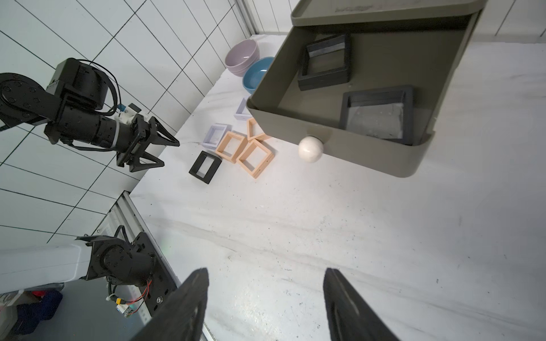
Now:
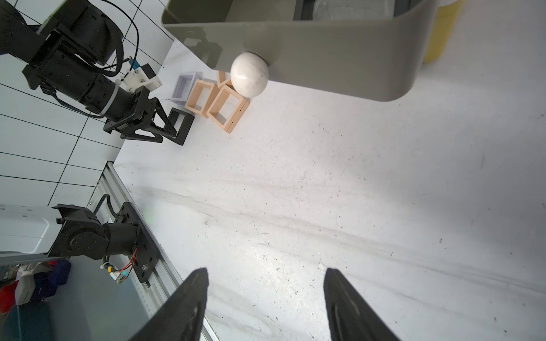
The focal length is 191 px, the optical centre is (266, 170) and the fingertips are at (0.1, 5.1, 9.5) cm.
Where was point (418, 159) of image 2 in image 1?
[415, 215]
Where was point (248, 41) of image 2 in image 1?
[311, 130]
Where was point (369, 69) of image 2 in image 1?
[394, 162]
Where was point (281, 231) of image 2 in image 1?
[303, 268]
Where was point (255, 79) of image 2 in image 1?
[317, 154]
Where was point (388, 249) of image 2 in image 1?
[397, 287]
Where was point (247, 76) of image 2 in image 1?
[312, 151]
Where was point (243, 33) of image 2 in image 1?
[308, 126]
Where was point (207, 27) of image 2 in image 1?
[282, 118]
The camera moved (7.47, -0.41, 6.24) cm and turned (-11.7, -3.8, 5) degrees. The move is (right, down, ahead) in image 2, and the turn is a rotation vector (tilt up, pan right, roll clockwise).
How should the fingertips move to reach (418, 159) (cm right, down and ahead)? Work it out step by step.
Match in image 1: (415, 215)
Lens distortion: small
With the camera's turn undone = (415, 215) rotated by (11.7, 3.8, -5) degrees = (435, 163)
Parallax in x = 435 - 418 = 17 px
Pixels from centre = 435 - 266 = 169 px
Depth = (focal length * move right - pixels from centre * move ahead) / parallax = (191 * 7.47 - 169 * 6.24) / 17 = (1426.77 - 1054.56) / 17 = 372.21 / 17 = 21.9 cm
Right of the camera = (x - centre x) * depth / focal length = (418 - 266) * 21.9 / 191 = 17.4 cm
Down from the camera = (y - centre y) * depth / focal length = (159 - 170) * 21.9 / 191 = -1.3 cm
Offset = (right, down, depth) - fingertips = (17.4, -1.3, 21.9) - (0.1, 5.1, 9.5) = (17.3, -6.4, 12.4) cm
Between the fingers? no
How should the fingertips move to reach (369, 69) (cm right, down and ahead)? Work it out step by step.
Match in image 1: (394, 162)
Lens distortion: small
With the camera's turn undone = (394, 162) rotated by (11.7, 3.8, -5) degrees = (416, 108)
Parallax in x = 416 - 369 = 47 px
Pixels from centre = 416 - 266 = 150 px
Depth = (focal length * move right - pixels from centre * move ahead) / parallax = (191 * 7.47 - 150 * 6.24) / 47 = (1426.77 - 936) / 47 = 490.77 / 47 = 10.4 cm
Right of the camera ~ 5.6 cm
Down from the camera ~ -5.2 cm
Offset = (right, down, depth) - fingertips = (5.6, -5.2, 10.4) - (0.1, 5.1, 9.5) = (5.5, -10.3, 0.9) cm
Between the fingers? no
